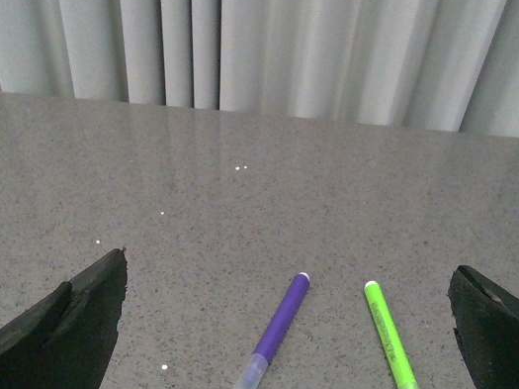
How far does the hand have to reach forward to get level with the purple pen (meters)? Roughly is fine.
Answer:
0.10 m.
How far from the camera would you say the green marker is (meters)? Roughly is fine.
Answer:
0.32 m.
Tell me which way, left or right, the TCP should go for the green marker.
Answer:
Right.
